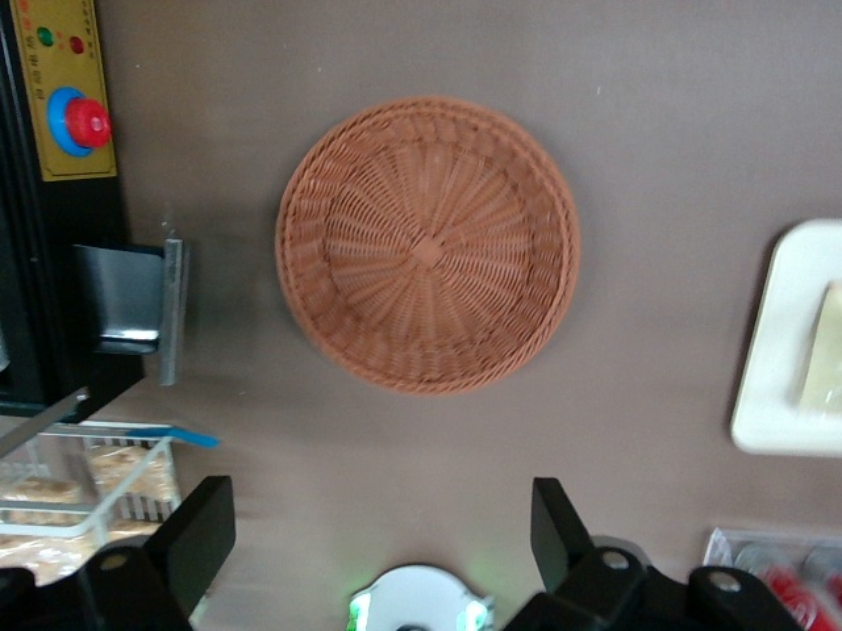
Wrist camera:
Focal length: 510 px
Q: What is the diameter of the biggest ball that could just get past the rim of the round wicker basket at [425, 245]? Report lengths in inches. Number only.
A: 10.8
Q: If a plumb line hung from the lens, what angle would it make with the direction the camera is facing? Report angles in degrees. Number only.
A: 21
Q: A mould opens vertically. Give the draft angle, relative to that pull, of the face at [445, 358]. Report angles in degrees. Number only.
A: 39
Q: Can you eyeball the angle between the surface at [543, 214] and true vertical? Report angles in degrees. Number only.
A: 31
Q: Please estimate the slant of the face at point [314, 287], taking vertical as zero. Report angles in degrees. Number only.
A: 29
